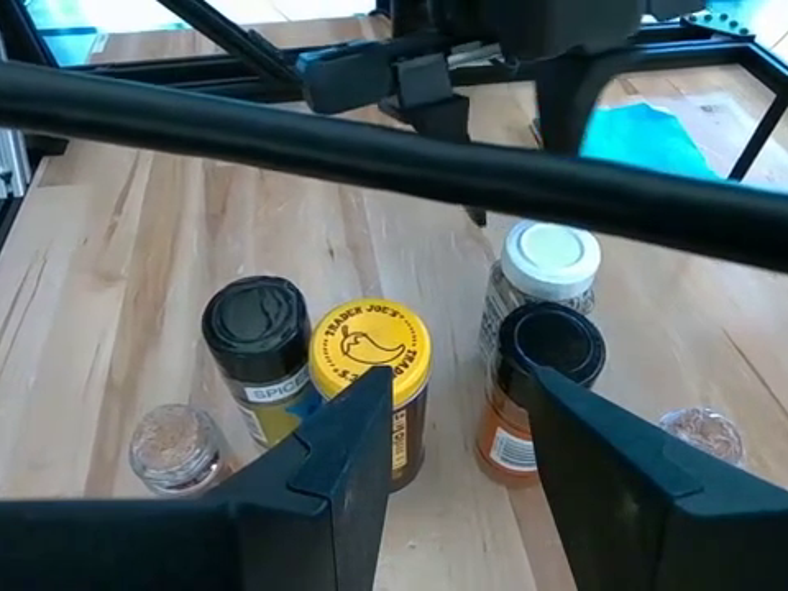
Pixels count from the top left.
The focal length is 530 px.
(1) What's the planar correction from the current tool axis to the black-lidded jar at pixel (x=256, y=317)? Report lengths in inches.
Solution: left: 3.0in / down: 1.2in
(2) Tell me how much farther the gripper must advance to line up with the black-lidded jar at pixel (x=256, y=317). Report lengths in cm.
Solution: 11.0cm
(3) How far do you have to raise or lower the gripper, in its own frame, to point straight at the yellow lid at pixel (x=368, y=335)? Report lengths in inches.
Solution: down: 1.3in
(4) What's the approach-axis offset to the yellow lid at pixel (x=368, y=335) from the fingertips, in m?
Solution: 0.100m
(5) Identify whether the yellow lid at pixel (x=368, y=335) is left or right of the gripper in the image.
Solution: left
